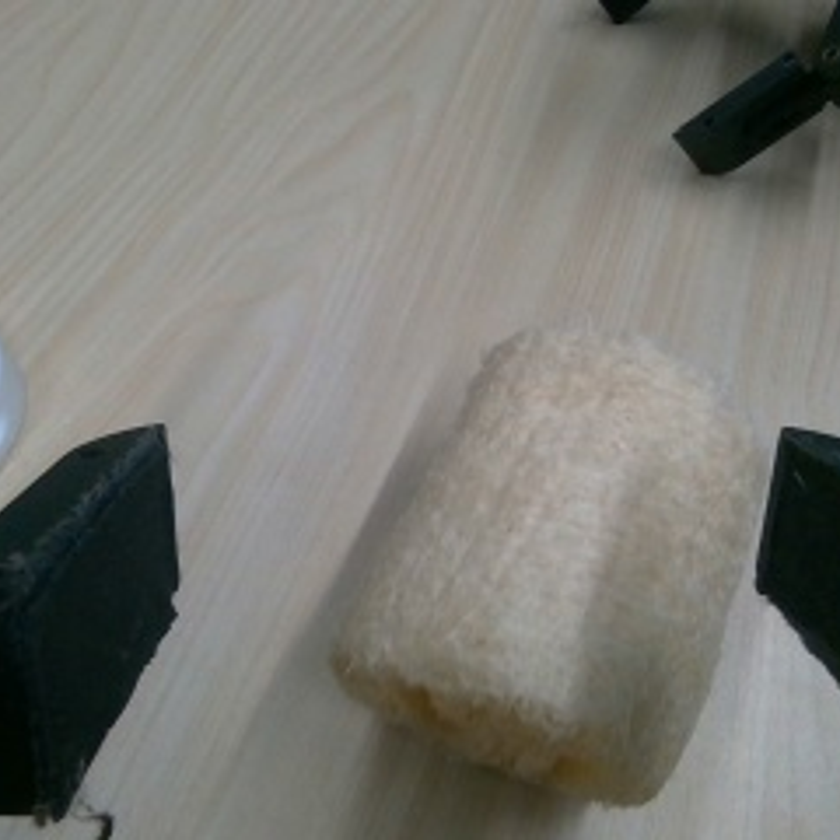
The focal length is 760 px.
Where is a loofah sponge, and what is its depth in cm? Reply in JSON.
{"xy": [561, 561], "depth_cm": 11.9}
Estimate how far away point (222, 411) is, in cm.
20.4
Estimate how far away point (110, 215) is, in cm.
24.3
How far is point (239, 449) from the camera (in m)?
0.20
